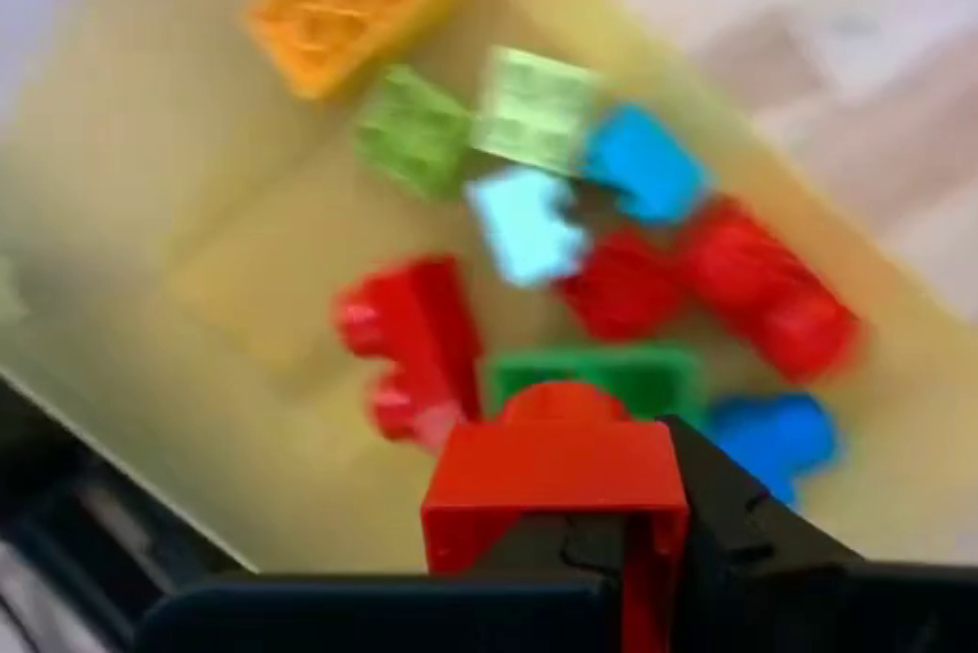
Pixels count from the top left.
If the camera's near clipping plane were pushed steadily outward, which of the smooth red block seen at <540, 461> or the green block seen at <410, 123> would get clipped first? The smooth red block
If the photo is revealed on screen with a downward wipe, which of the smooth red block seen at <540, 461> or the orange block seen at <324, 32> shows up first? The orange block
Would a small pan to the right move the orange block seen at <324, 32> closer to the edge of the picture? Yes
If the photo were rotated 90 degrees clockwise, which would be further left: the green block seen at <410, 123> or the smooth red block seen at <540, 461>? The smooth red block
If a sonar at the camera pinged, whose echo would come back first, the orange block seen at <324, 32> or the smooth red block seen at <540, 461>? The smooth red block
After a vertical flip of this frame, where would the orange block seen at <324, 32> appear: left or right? Left
